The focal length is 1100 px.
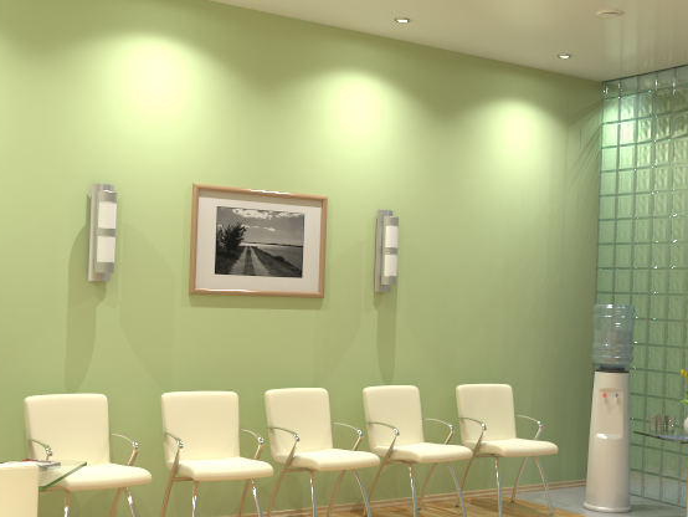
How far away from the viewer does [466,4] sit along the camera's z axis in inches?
271

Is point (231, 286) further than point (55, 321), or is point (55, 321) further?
point (231, 286)

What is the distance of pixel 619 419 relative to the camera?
25.8ft

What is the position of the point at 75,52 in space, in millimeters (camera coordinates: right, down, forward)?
(-1577, -1209, 6650)

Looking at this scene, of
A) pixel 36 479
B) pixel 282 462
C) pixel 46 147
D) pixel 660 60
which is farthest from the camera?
pixel 660 60

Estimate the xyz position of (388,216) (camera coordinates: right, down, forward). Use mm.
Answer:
(311, -291, 7726)

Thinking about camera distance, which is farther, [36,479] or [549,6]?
[549,6]

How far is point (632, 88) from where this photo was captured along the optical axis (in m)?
8.78

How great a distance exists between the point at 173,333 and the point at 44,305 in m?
0.83

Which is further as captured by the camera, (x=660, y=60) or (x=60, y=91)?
(x=660, y=60)

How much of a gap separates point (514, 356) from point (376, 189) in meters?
1.81

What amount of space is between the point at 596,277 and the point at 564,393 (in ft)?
3.29

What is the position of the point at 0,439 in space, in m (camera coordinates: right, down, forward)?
(-1.95, 1.03, 6.39)

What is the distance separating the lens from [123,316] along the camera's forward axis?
6.80 meters

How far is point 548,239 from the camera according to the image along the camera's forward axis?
28.7 feet

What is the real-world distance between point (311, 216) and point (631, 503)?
328 centimetres

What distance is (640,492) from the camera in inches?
334

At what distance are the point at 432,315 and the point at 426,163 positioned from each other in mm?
1114

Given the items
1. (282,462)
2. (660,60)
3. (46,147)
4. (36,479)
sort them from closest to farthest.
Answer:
(36,479)
(46,147)
(282,462)
(660,60)

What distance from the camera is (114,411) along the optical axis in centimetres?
676

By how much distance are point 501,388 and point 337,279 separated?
1.57 metres

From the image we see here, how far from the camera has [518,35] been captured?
7.63 metres

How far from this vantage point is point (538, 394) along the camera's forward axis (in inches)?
341
